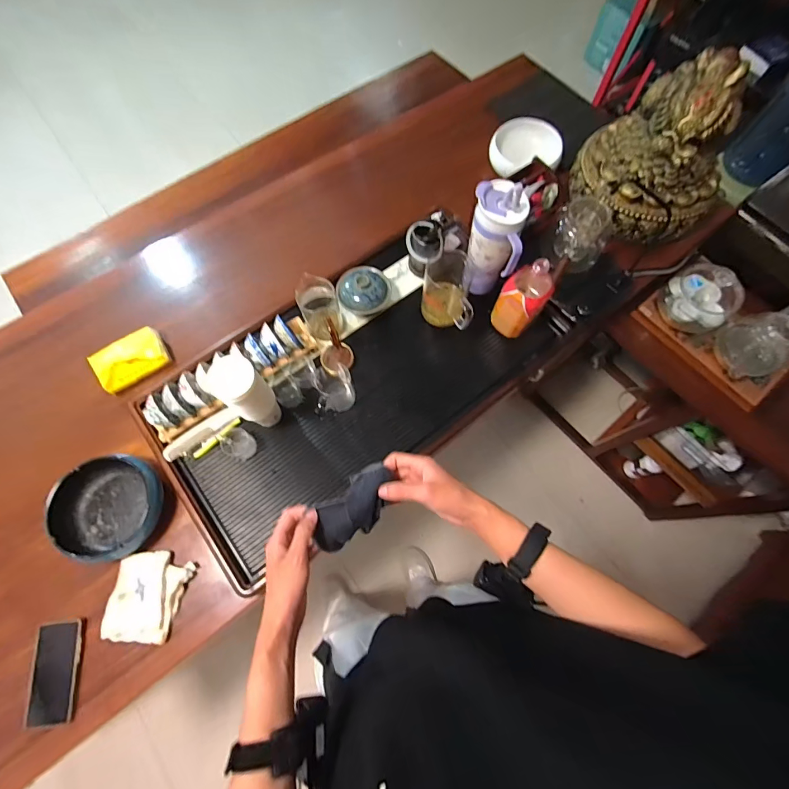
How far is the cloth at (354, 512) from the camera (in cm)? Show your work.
Edge pixels: (314, 541), (395, 475)
Actual span: about 13.4 cm
Apparent span = sqrt((395 - 314)^2 + (541 - 475)^2) = 104 px
Focal length: about 390 px
Distance from the camera = focal length * actual span / apparent span = 390 * 13.4 / 104 = 50.2 cm
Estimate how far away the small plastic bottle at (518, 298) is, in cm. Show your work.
Edge pixels: (550, 264), (495, 330)
Actual span: about 18.3 cm
Apparent span = sqrt((550 - 495)^2 + (330 - 264)^2) = 86 px
Distance from the camera = focal length * actual span / apparent span = 390 * 18.3 / 86 = 83.0 cm
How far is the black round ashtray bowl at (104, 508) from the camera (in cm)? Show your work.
Edge pixels: (45, 508), (163, 508)
Actual span: about 24.2 cm
Apparent span = 163 - 45 = 118 px
Distance from the camera = focal length * actual span / apparent span = 390 * 24.2 / 118 = 80.0 cm
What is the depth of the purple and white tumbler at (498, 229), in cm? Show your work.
Edge pixels: (499, 178), (483, 295)
Actual span: about 24.5 cm
Apparent span = sqrt((499 - 483)^2 + (295 - 178)^2) = 118 px
Distance from the camera = focal length * actual span / apparent span = 390 * 24.5 / 118 = 81.0 cm
